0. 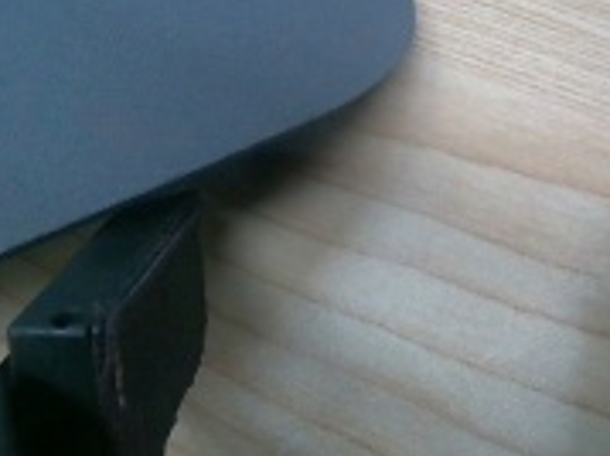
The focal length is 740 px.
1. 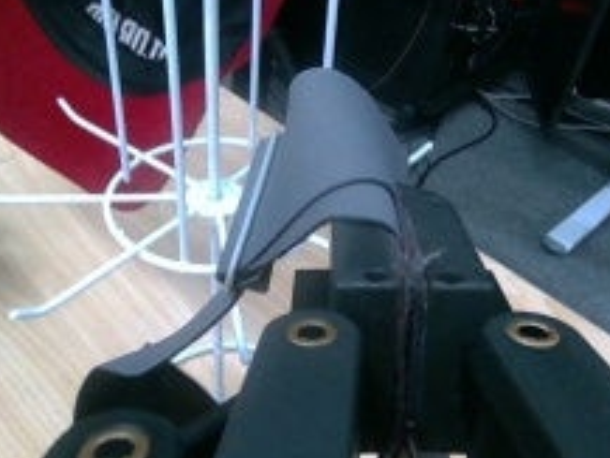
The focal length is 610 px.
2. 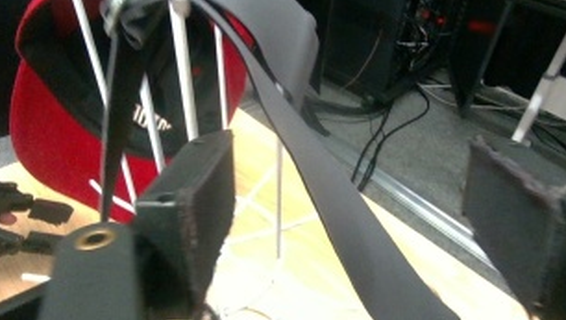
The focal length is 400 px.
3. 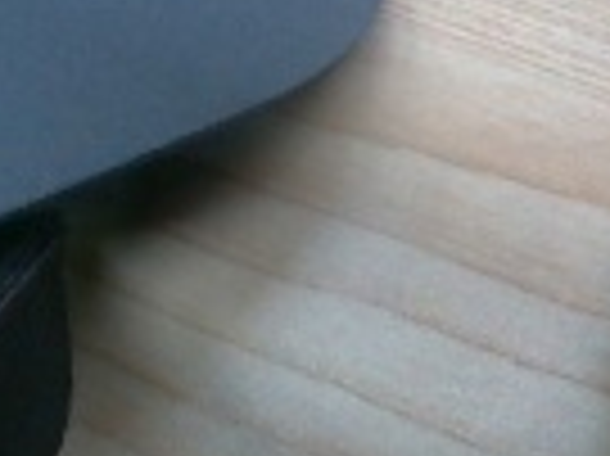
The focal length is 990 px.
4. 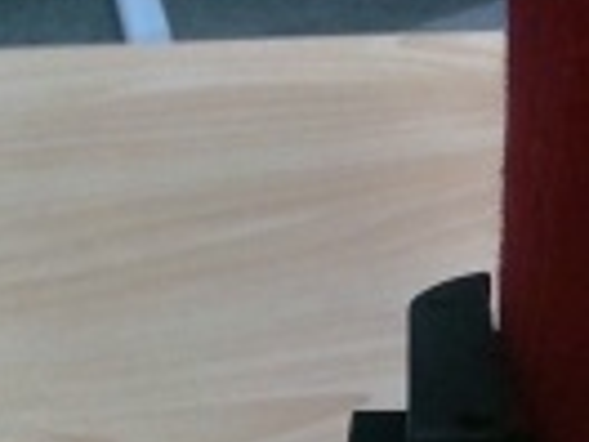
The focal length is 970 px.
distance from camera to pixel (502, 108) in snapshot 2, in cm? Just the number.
189.2
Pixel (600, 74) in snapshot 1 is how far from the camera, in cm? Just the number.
206.1
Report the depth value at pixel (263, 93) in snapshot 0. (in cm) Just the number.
12.6
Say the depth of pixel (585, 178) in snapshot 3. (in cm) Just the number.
12.4
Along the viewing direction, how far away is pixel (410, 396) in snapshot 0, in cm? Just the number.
10.6
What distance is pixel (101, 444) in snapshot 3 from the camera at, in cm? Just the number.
10.8
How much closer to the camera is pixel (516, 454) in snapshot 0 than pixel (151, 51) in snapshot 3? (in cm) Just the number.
2.3
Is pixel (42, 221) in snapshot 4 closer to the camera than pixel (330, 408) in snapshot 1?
no
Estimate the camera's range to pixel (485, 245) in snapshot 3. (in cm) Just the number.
11.9
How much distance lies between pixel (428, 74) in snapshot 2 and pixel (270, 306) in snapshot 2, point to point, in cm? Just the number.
184.8
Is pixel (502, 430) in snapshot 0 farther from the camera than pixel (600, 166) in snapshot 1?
no
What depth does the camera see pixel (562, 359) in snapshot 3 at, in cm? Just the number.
11.3
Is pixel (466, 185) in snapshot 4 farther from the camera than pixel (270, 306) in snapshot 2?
no
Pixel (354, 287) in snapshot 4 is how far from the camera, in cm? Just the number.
31.4
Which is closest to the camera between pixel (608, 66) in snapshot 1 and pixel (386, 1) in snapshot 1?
pixel (386, 1) in snapshot 1
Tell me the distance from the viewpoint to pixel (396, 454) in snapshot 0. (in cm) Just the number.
10.3
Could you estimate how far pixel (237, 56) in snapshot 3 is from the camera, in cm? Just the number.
12.7
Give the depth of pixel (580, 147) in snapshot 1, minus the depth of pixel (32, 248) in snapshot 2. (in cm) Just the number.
146.1
